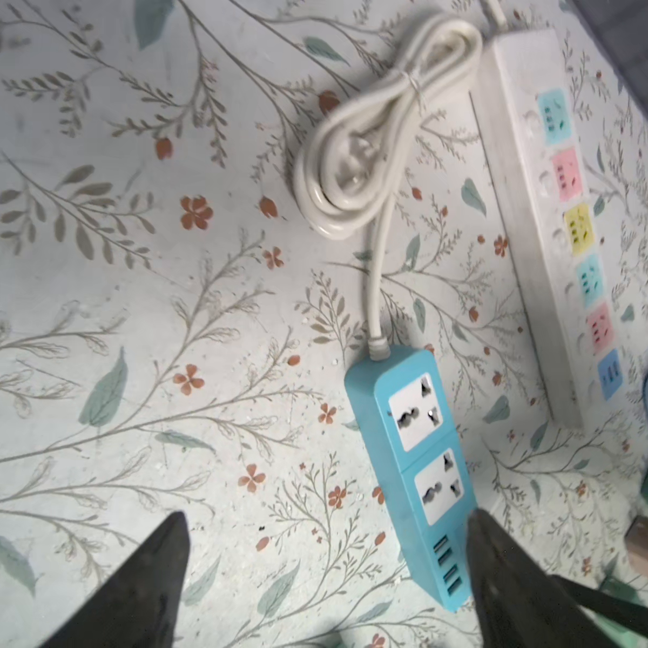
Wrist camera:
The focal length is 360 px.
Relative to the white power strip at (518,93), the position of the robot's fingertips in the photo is lower.
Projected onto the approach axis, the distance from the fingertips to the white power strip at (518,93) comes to 23.8 centimeters.
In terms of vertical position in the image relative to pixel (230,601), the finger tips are further up.
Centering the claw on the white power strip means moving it 14.1 centimeters to the right and 10.9 centimeters up.
